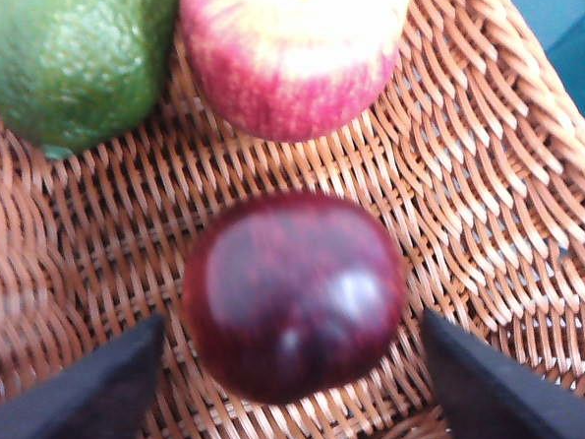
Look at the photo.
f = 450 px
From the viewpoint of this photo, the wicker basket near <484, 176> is 155 millimetres away.
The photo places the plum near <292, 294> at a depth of 102 millimetres.
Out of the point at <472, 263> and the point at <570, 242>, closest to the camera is the point at <570, 242>.
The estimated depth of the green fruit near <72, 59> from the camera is 127 millimetres.
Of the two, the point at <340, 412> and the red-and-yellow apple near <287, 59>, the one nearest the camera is the red-and-yellow apple near <287, 59>.
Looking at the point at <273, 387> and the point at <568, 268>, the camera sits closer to the point at <273, 387>.
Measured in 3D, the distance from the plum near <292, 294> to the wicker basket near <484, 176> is 91 millimetres.
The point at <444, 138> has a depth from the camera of 160 millimetres.
